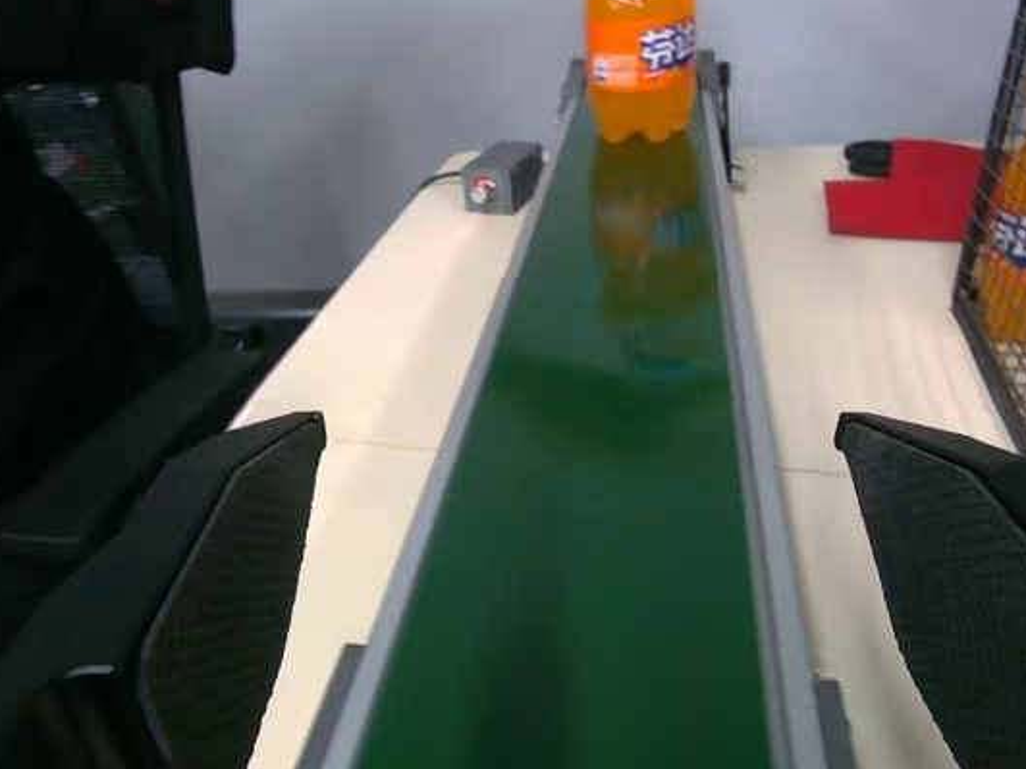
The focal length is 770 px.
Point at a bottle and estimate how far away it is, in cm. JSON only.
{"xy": [643, 24], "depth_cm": 41.3}
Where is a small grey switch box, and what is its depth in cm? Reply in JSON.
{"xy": [500, 176], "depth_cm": 55.1}
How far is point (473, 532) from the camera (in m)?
0.19
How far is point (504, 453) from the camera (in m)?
0.22
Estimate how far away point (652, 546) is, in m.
0.18
